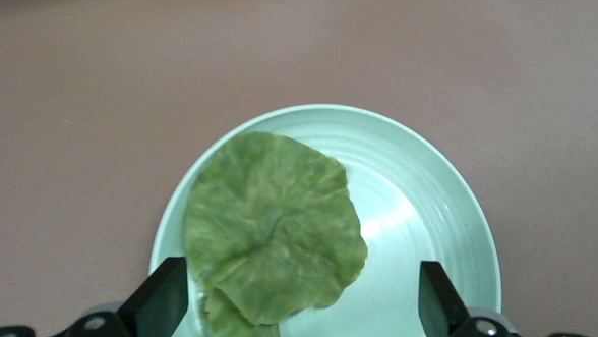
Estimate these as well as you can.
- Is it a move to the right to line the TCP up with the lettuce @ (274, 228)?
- No.
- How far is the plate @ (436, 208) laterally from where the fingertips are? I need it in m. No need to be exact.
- 0.08 meters right, roughly.
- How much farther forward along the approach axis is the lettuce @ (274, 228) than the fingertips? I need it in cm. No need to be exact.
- I'd say 7 centimeters.
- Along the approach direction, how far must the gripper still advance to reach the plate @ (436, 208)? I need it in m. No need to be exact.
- 0.10 meters forward.
